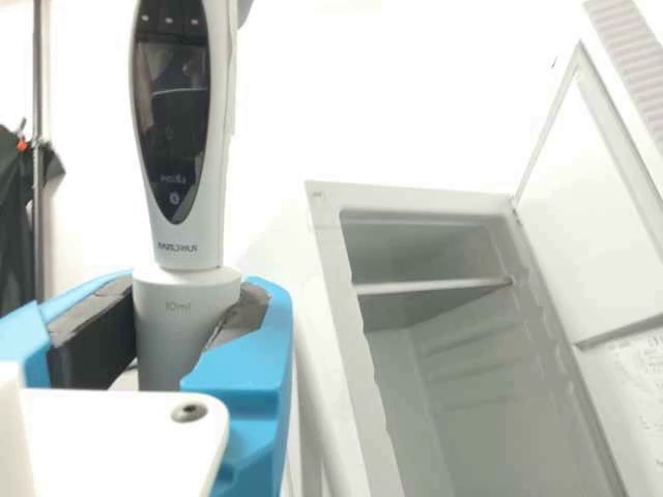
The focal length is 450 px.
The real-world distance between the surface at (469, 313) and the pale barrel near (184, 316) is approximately 23 inches.
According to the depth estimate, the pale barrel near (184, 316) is 4 inches from the camera.
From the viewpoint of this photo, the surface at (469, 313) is 26 inches away.
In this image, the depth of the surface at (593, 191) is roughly 15 inches.
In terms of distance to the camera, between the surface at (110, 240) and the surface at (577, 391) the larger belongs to the surface at (110, 240).
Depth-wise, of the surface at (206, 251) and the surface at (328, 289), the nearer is the surface at (206, 251).
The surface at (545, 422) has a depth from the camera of 22 inches.
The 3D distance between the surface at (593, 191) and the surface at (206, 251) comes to 14 inches.
